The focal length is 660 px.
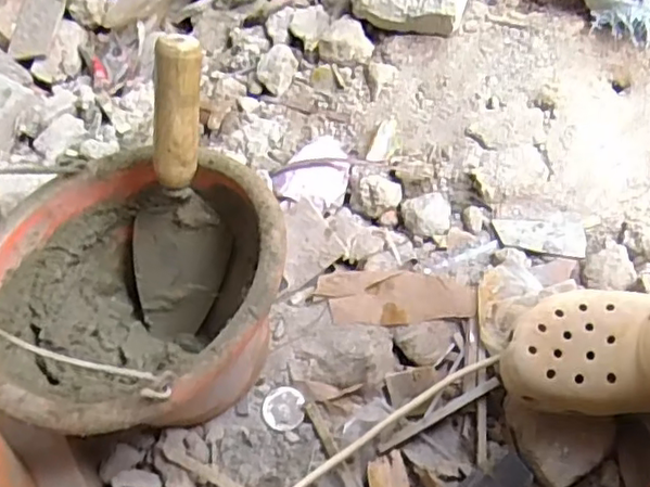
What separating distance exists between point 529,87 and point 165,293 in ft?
1.495

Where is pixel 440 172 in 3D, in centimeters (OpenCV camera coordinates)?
(12.9, -7.9, 73.2)

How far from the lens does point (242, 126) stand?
2.701 feet

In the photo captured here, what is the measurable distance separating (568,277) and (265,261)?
31.4 centimetres

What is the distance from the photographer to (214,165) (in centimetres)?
58.2

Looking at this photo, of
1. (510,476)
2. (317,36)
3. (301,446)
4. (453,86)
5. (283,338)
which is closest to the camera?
(510,476)

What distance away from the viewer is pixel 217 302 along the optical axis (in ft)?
2.137

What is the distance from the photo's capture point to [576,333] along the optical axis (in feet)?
1.794

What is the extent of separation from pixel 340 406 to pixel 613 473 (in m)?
0.243

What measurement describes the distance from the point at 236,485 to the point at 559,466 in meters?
0.270

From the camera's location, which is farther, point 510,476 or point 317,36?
point 317,36

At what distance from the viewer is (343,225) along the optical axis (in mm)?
720

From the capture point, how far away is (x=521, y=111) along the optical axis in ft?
2.387

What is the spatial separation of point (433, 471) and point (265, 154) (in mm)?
409

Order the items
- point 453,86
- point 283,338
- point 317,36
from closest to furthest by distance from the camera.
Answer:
point 283,338, point 453,86, point 317,36

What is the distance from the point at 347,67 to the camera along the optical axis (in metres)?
0.820

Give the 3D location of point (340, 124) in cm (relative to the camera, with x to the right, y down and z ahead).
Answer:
(1.9, -14.5, 80.0)

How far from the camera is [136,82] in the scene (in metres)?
0.914

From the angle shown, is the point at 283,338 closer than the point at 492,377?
No

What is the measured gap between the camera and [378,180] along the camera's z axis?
722 millimetres

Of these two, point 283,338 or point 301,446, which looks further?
point 283,338

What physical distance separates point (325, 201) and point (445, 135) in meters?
0.160

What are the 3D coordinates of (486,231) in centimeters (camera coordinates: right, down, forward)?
(17.0, -1.3, 68.7)
